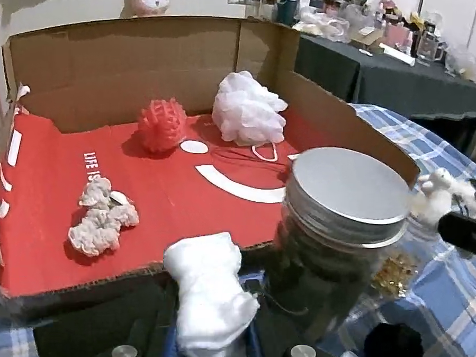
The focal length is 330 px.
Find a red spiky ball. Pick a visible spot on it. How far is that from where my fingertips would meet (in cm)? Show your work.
Where the fingertips would meet: pixel (210, 292), depth ≈ 13.1 cm
Red spiky ball: pixel (159, 126), depth ≈ 32.4 cm
Ahead = object depth − fingertip depth = 32.4 − 13.1 = 19.3 cm
Right of the fingertips ≈ -5.2 cm
Down from the fingertips ≈ -11.7 cm
Straight-line distance = √(ahead² + right² + down²) = √(19.3² + (-5.2)² + (-11.7)²) = 23.2 cm
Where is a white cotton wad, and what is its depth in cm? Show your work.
Location: (208, 299)
Edges: (178, 304), (249, 292)
Size in pixels = √((249 − 178)² + (304 − 292)²) = 72 px
True size ≈ 2.3 cm
Depth = focal length × true size / size in pixels = 330 × 2.3 / 72 = 10.5 cm
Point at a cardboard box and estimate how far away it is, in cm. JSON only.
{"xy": [129, 60], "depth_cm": 35.3}
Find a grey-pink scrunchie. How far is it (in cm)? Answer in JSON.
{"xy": [101, 222], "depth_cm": 24.3}
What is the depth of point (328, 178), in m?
0.13
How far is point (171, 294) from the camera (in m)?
0.10
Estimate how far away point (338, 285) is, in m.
0.14
